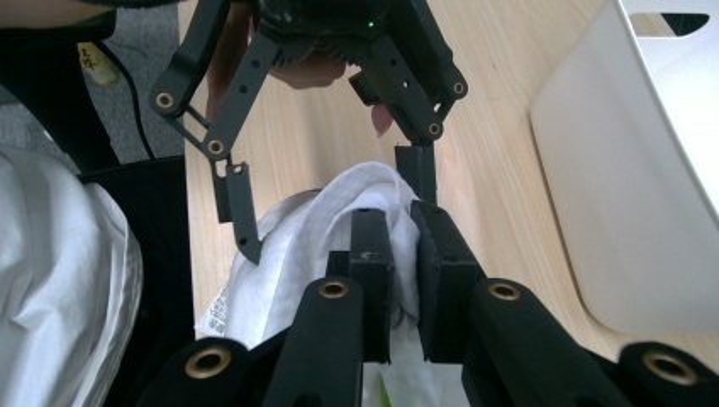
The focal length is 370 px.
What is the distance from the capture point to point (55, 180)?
0.378m

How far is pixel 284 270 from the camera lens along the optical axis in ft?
0.379

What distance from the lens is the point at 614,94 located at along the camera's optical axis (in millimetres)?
267

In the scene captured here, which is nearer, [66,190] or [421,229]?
[421,229]

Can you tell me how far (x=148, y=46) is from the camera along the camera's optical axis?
4.022ft

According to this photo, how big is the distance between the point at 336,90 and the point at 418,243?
1.083 feet

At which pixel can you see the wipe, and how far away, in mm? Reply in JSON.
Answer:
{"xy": [339, 199], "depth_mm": 124}

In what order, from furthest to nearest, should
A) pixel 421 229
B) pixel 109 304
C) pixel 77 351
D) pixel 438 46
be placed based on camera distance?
1. pixel 109 304
2. pixel 77 351
3. pixel 438 46
4. pixel 421 229

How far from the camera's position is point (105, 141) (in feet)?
1.782

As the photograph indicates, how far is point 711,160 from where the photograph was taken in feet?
1.220

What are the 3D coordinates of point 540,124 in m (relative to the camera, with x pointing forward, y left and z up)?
(0.367, -0.182, 0.080)

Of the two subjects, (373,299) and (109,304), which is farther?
(109,304)

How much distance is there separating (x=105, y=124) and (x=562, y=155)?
48.48 inches

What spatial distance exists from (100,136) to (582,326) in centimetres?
63.7

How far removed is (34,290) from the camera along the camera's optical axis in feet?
0.986

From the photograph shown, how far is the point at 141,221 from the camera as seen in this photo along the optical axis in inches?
16.45

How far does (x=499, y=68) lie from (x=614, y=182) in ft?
0.683

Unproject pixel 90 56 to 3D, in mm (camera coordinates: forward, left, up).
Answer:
(1042, 763, 423)

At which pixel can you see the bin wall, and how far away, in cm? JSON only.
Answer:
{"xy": [643, 170], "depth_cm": 24.5}
